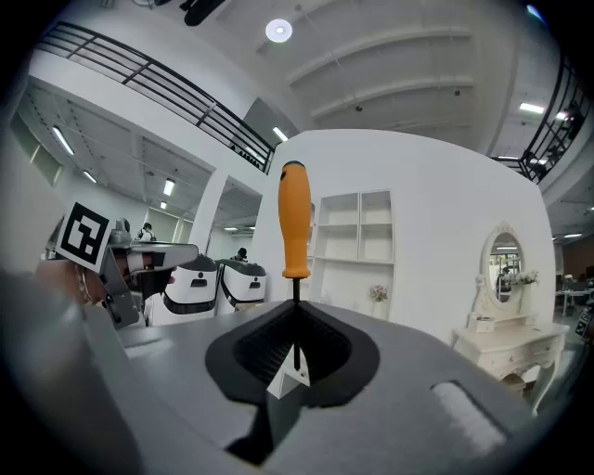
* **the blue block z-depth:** not in this picture
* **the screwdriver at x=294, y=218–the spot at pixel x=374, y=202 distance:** 1.4 m
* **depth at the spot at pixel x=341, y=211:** 1.5 m
